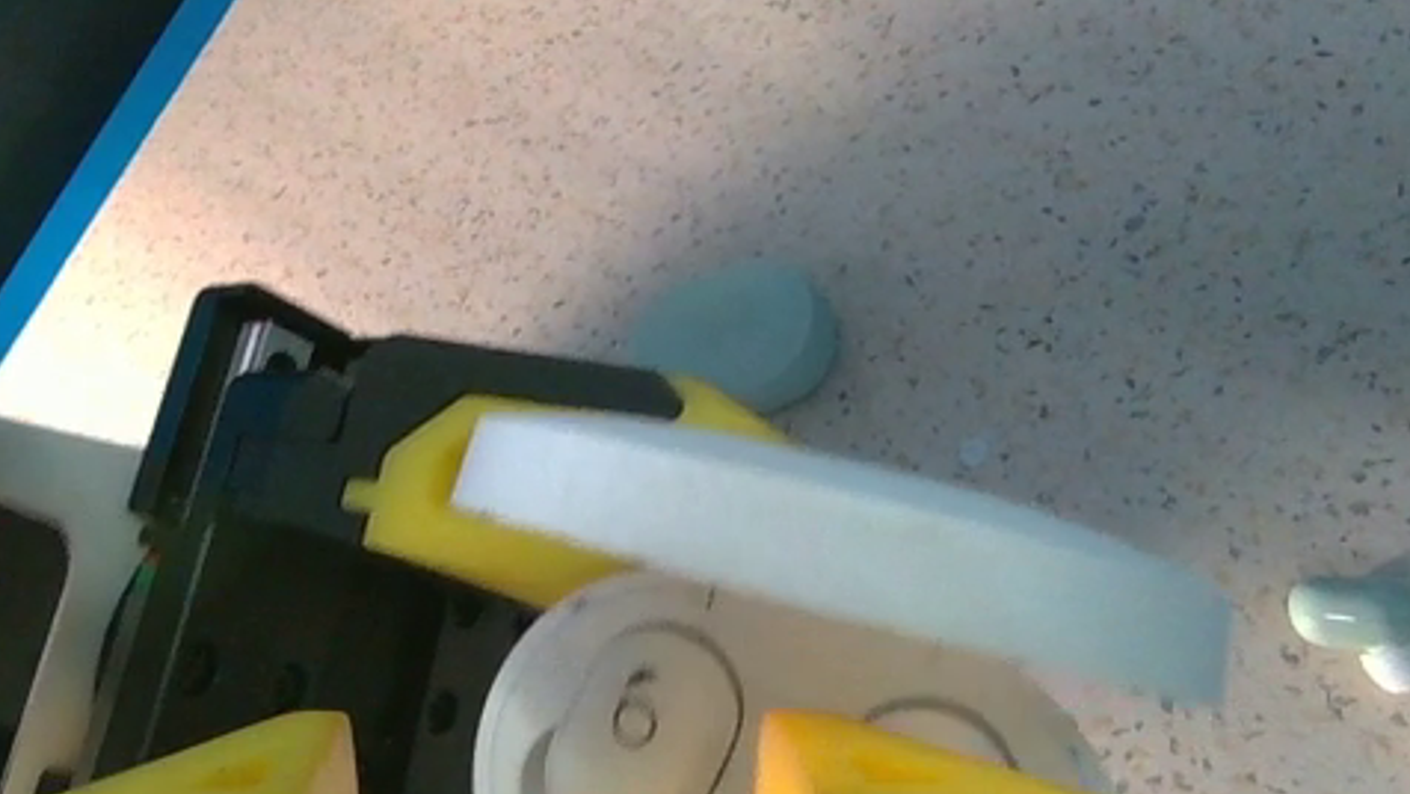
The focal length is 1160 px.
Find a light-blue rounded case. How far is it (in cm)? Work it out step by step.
Position in the image: (739, 333)
Edges: (661, 293), (835, 362)
Span in pixels = sqrt((835 - 661)^2 + (362 - 293)^2) = 187 px
Real span ≈ 5.4 cm
Distance from the camera = focal length * real span / span in pixels = 1160 * 5.4 / 187 = 33.5 cm
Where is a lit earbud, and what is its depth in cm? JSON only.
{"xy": [623, 756], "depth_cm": 10.9}
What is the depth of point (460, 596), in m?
0.18
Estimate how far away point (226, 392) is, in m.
0.15
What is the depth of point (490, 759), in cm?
11.3
